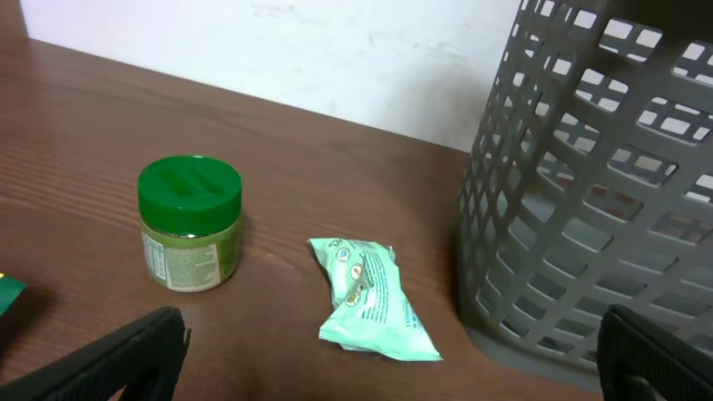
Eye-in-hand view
**Question:** How far is it, along the gripper's heading, from the fingertips to the mint-green packet near 11,285?
Options: 3.4 in | 6.8 in
**Answer:** 3.4 in

**Question:** How big is the gap between the gripper tips and the green-lidded jar near 189,184?
Options: 7.5 in | 3.4 in
**Answer:** 7.5 in

**Question:** How much does the wrist need to advance for the fingertips to be even with the mint green packet near 372,323?
Options: 4.3 in | 1.0 in | 2.1 in | 8.8 in
**Answer:** 4.3 in

